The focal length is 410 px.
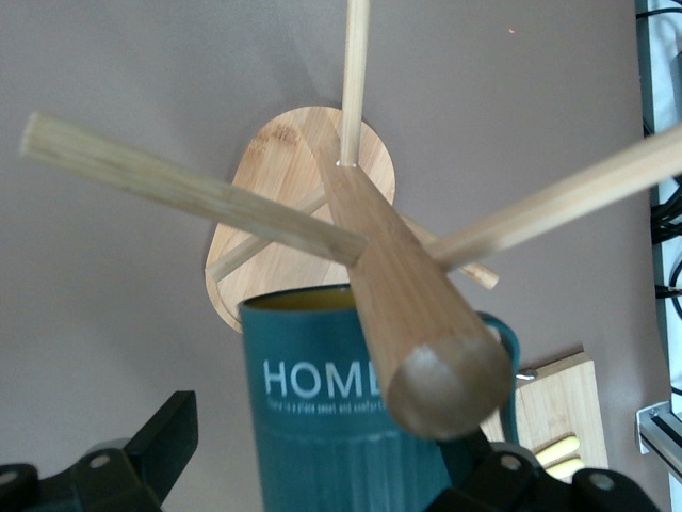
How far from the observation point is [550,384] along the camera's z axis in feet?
1.476

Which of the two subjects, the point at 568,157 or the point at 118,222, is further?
the point at 568,157

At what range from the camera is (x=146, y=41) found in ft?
0.967

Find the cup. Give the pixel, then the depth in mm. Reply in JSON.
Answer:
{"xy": [319, 426], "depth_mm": 127}

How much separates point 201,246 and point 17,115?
16.2 centimetres

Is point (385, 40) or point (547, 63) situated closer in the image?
point (385, 40)

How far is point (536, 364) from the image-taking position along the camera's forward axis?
17.99 inches

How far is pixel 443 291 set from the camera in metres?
0.084

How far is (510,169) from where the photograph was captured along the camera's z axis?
365mm

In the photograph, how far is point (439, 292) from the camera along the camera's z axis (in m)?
0.084

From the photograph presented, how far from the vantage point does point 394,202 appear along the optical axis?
0.363 meters

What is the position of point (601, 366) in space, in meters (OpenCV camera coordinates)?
(0.295, 0.121, 0.470)

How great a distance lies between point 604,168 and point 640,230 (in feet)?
1.297

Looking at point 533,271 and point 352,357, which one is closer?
point 352,357

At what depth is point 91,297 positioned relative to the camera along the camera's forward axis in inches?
14.36

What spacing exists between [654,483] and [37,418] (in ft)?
2.505

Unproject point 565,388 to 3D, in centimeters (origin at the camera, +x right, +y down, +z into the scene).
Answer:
(24.5, 14.2, 45.5)

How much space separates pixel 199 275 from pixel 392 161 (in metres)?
0.197
